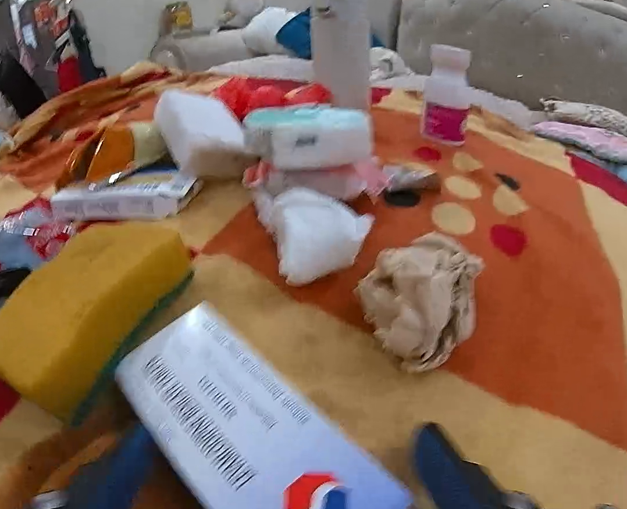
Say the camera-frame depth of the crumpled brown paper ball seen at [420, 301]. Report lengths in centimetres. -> 12.3
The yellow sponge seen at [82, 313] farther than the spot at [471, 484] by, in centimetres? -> 4.0
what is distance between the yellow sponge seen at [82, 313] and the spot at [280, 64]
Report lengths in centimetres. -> 152.3
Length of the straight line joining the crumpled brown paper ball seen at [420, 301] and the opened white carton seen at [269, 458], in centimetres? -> 7.4
